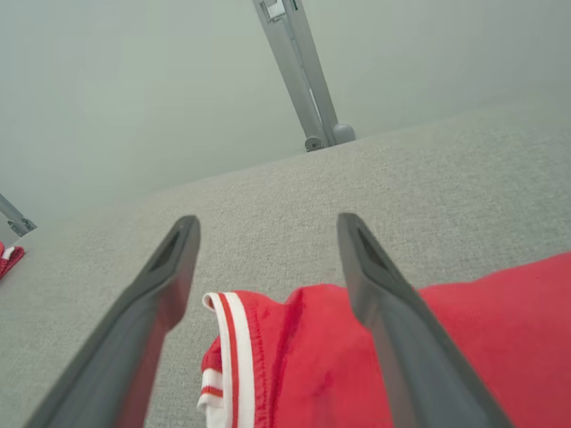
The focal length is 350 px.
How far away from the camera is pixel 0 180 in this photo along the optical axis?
961 millimetres

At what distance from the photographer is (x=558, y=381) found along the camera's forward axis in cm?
13.1

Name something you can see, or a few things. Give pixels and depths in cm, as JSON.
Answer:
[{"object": "garment", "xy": [481, 340], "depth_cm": 15.2}]

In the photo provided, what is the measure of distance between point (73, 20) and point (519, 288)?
80.7 cm

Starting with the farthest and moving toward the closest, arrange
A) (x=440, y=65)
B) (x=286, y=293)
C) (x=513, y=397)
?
(x=440, y=65)
(x=286, y=293)
(x=513, y=397)

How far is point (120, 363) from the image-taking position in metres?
0.062

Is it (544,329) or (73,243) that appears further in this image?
(73,243)

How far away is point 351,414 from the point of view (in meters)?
0.152

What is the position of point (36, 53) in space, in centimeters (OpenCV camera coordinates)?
(-53.1, -34.4, 67.8)

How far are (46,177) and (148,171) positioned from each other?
339 millimetres

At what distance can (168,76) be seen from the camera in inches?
26.61

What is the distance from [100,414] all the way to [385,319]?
2.25 inches

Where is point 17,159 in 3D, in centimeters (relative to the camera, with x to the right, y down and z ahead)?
(-74.2, -15.0, 89.4)

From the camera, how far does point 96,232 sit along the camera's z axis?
45.5 centimetres

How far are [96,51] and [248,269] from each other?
63.7cm

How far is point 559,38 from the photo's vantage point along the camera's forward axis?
1.821 ft

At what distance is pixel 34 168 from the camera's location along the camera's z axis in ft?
2.977

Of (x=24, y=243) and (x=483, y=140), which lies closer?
(x=483, y=140)
